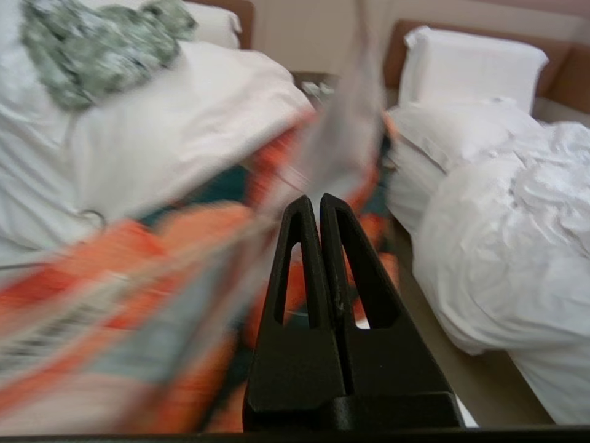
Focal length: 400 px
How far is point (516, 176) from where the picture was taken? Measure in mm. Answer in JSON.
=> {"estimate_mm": 1272}
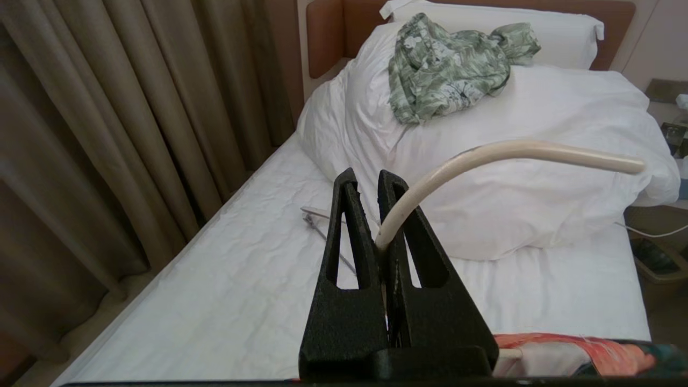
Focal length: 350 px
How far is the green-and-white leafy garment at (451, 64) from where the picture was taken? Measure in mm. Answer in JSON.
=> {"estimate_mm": 910}
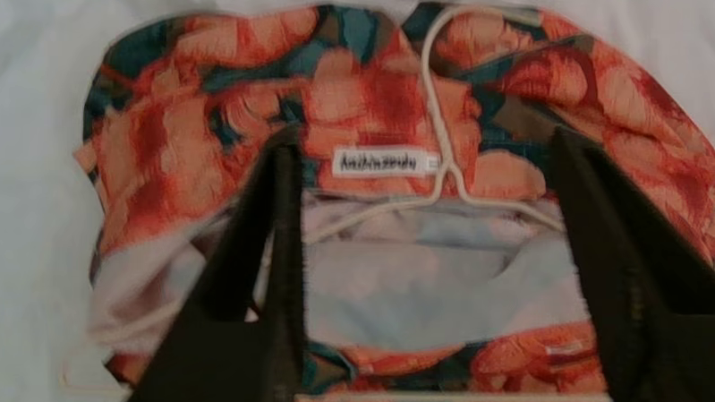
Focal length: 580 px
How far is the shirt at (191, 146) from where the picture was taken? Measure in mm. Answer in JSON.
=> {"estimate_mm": 321}
